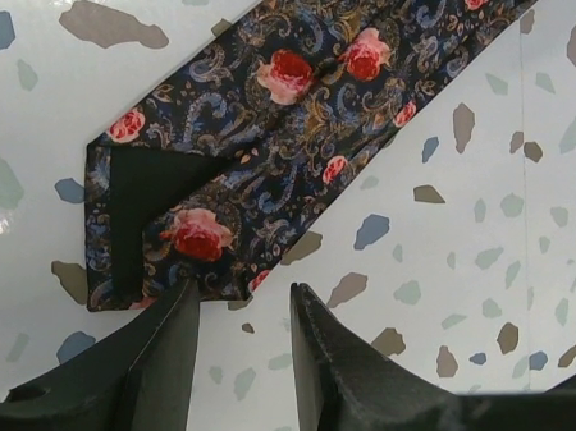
Prompt: In terms of distance from the camera, does the point at (392, 215) exceed the point at (347, 39)? Write 1 for yes and 0 for no.
Response: 1

Prompt: Compute the depth of the point at (461, 303) in camera coordinates. Answer in cm. Digits only.
Response: 24.2

Prompt: Checking: how far is the point at (151, 108) from my camera right now (cm)? Digits only.
Response: 15.4

